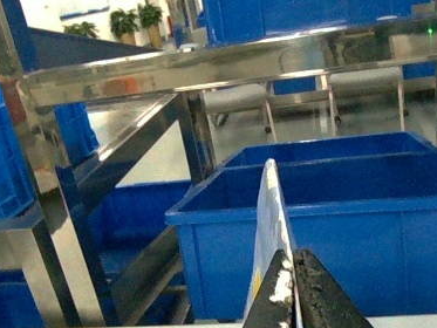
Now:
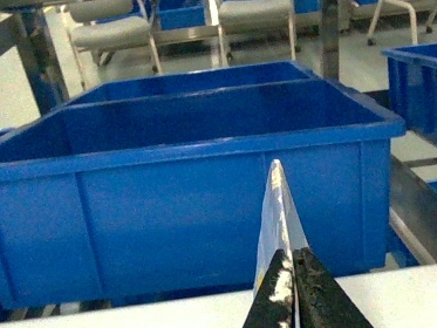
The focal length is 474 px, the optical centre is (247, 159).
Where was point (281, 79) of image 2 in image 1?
[403, 149]
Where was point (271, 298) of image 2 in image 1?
on the gripper
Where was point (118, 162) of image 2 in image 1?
[293, 213]
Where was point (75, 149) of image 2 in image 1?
[232, 202]
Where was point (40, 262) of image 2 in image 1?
[226, 285]
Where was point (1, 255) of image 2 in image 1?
[200, 277]
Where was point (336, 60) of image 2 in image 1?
out of view
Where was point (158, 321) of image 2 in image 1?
out of view
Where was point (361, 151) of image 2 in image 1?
out of view
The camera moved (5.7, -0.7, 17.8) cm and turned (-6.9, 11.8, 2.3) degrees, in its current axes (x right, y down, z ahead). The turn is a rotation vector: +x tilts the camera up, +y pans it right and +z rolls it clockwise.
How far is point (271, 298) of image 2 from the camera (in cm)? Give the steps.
Same point in image 1: it moves with the camera, so can't triangulate
Depth by eye ≈ 8.0 cm
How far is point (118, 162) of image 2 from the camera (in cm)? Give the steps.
Same point in image 1: (293, 213)
Lens distortion: small
Without the rotation = (293, 213) rotated by (6.9, -11.8, -2.3) degrees = (196, 156)
Disparity in x = 196 − 118 = 78 px
Pixels from centre = 196 − 247 = -51 px
Depth = (focal length × move right − pixels from centre × move ahead) / disparity = (474 × 5.7 − (-51) × 17.8) / 78 = (2701.8 − (-907.8)) / 78 = 3609.6 / 78 = 46.3 cm
